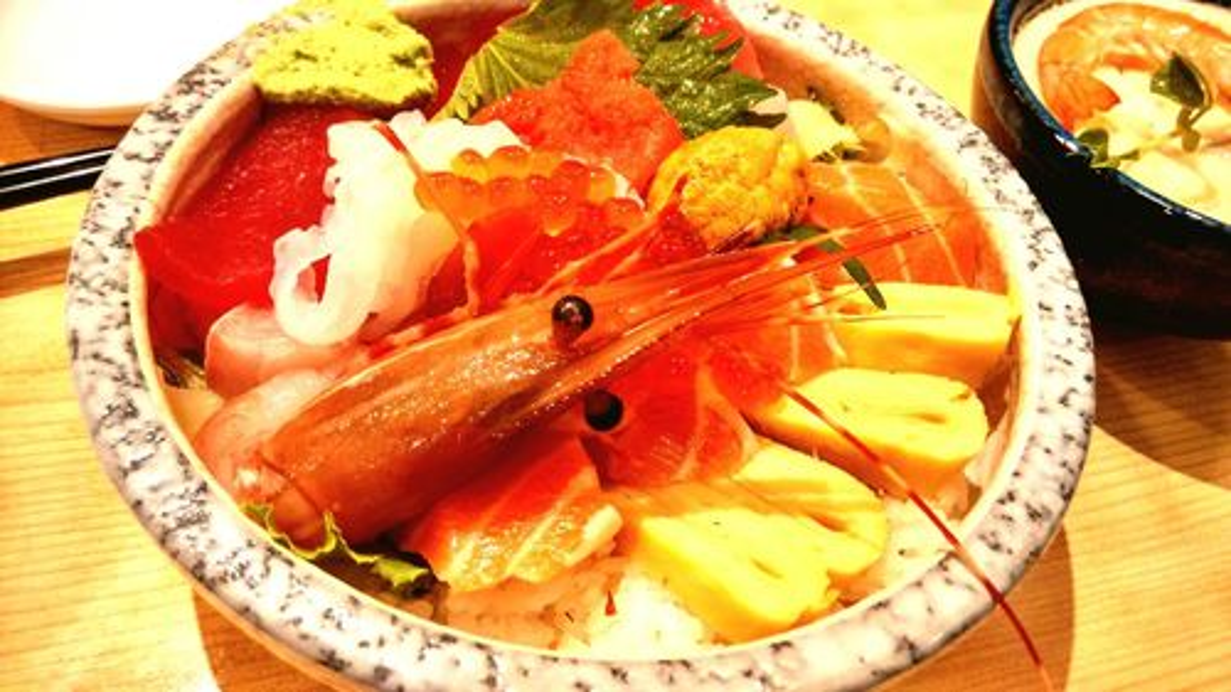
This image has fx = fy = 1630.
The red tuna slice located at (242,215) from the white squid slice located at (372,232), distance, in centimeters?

3.1 cm

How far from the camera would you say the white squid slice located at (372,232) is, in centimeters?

26.4 cm

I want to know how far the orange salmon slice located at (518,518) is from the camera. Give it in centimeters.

25.5 cm

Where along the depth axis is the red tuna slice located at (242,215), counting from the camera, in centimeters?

28.1 cm

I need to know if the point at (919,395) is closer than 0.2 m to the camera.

no

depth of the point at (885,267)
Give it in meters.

0.305 m

